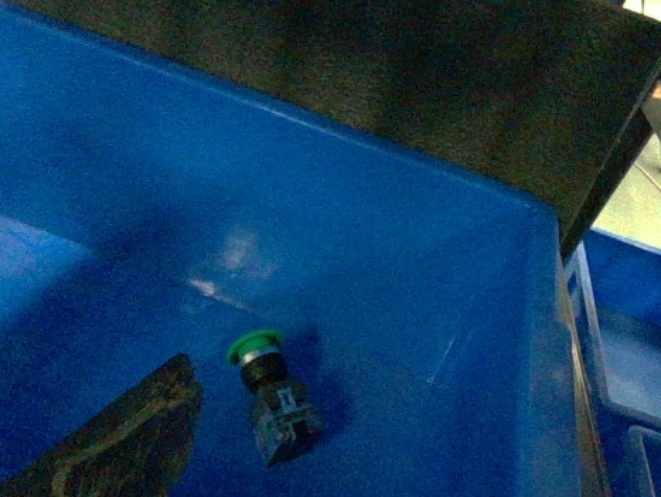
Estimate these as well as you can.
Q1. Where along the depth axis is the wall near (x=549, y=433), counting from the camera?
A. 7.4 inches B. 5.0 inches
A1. A

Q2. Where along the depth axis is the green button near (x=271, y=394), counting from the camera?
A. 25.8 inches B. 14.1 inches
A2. B

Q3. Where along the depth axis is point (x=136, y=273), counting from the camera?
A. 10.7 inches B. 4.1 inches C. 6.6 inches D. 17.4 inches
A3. D

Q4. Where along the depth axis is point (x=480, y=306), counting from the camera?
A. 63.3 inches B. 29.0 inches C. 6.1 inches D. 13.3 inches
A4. D

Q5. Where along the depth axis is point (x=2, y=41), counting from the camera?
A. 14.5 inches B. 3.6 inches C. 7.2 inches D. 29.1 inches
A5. A

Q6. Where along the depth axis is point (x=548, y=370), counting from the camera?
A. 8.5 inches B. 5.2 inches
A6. A

